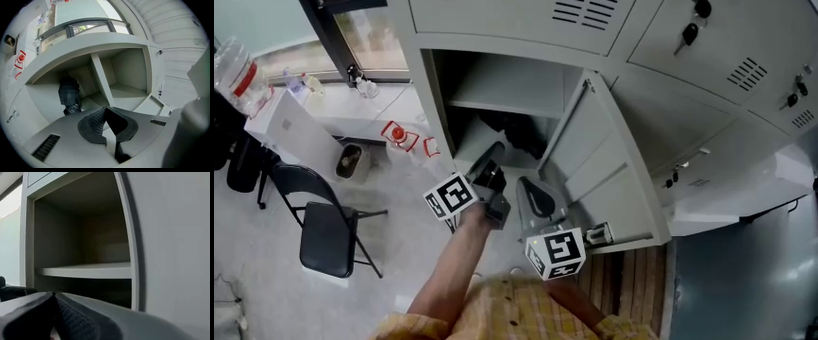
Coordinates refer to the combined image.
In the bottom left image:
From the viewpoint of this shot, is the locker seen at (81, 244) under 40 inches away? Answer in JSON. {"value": true}
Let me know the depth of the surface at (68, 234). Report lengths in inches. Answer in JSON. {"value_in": 19.5}
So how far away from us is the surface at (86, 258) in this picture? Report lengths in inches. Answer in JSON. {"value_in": 25.5}
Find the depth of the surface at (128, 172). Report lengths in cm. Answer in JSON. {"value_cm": 17.0}
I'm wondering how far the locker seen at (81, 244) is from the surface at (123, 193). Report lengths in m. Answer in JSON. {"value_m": 0.473}
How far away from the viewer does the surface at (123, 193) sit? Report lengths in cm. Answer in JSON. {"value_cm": 17.3}
